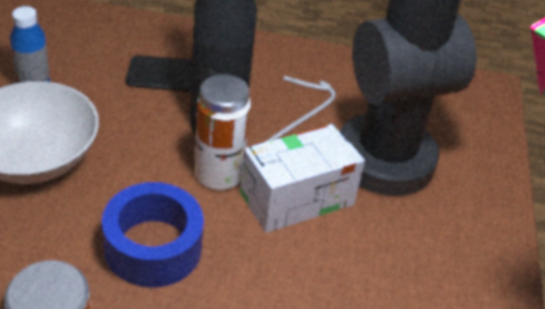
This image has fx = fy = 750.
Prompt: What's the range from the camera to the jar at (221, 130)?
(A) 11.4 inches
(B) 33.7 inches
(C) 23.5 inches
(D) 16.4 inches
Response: B

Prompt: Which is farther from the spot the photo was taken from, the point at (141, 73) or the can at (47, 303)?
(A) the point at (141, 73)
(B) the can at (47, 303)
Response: A

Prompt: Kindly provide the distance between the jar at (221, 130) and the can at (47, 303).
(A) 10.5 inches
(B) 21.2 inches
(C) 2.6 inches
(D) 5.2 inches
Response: A

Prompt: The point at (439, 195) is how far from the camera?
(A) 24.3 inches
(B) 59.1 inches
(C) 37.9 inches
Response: C

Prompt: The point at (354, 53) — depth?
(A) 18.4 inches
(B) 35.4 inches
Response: B

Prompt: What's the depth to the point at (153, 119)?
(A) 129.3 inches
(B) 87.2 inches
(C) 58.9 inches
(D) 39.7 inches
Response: D

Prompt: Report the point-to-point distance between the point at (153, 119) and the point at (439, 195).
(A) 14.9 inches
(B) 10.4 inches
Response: A

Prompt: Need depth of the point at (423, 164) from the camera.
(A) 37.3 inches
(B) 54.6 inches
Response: A

